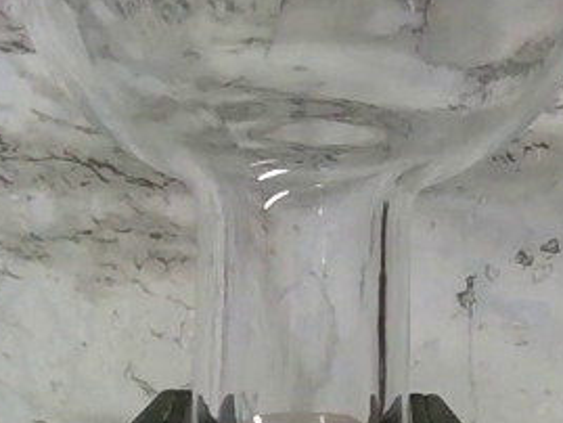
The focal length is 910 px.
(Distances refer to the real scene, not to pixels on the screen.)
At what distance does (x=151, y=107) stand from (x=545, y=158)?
0.386 feet

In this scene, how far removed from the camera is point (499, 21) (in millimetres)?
140

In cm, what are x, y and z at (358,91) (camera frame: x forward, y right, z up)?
(14.2, 1.2, 1.8)

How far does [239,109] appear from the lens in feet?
0.472

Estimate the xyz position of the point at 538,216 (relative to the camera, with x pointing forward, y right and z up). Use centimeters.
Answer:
(22.8, 6.5, -0.1)

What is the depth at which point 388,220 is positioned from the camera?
14.5 cm

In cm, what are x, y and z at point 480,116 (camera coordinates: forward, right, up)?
(14.3, 3.1, 1.5)

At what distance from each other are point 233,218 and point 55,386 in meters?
0.138

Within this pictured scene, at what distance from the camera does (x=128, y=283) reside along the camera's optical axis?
253mm

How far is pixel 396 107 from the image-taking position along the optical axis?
0.465 ft

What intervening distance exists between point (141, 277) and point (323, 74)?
4.91 inches

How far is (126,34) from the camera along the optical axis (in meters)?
0.144

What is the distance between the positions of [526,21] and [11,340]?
0.180 m

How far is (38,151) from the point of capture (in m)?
0.253

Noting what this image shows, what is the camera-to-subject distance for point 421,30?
5.52 inches

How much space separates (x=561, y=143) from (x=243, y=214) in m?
0.111

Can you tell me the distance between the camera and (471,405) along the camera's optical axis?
237 mm
